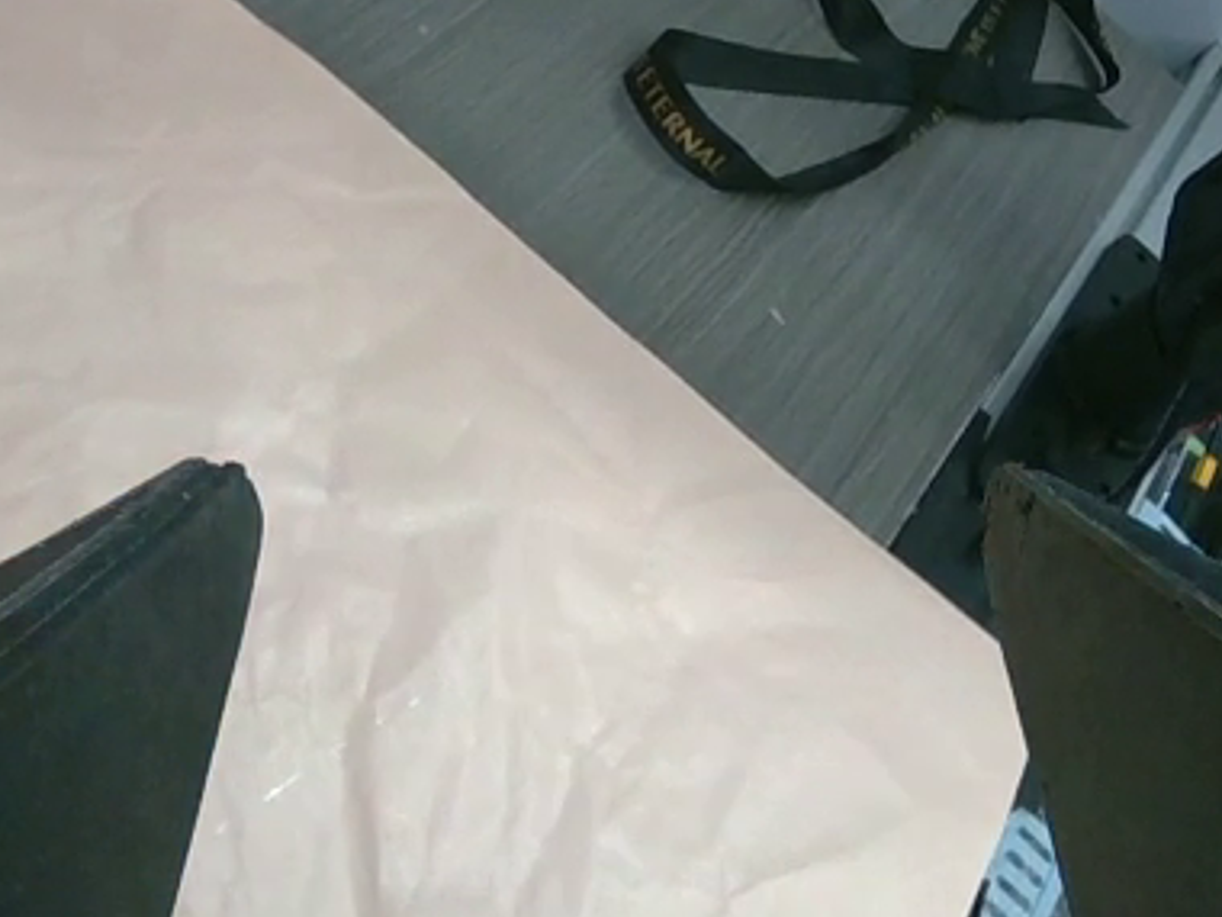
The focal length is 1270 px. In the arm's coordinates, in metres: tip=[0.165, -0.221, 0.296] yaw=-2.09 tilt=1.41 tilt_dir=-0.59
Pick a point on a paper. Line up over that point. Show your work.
Paper: at (612, 789)
Where the gripper would land: (262, 824)
Gap right in the picture: about 0.112 m
Gap up in the picture: about 0.017 m
Picture right, in the arm's axes = (cos(yaw), sin(yaw)) = (cos(-2.09), sin(-2.09)) = (-0.496, -0.868)
Picture up, in the arm's axes = (-sin(yaw), cos(yaw)) = (0.868, -0.496)
Move = gap right * picture right + gap up * picture up = 0.112 * (-0.496, -0.868) + 0.017 * (0.868, -0.496) = (-0.041, -0.106) m
Goal = tip + move = (0.165, -0.221) + (-0.041, -0.106) = (0.124, -0.327) m
Distance to move = sqrt((-0.041)^2 + (-0.106)^2) = 0.114 m
Lined up before the move (within 0.02 m)? 0.114 >= 0.02, so no
